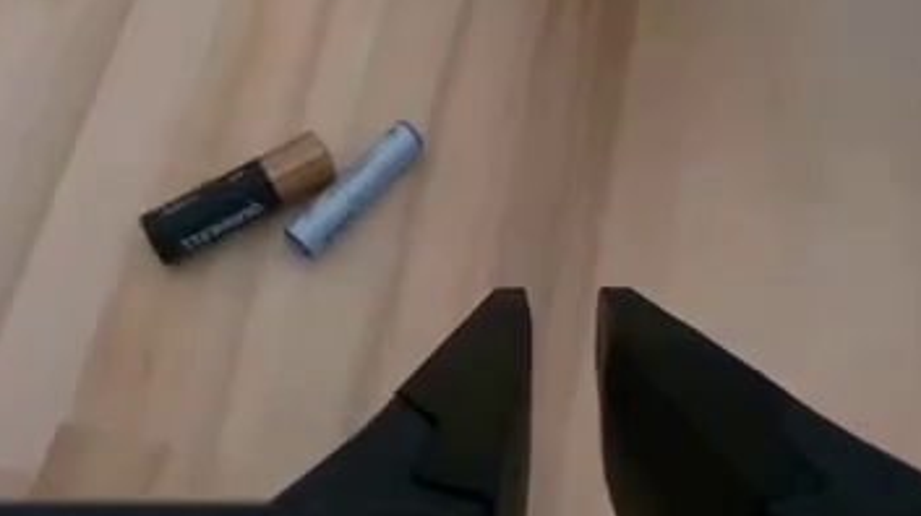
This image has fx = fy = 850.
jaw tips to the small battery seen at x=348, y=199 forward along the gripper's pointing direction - 10.2 cm
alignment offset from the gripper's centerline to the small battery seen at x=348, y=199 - 4.3 cm left, 2.2 cm down
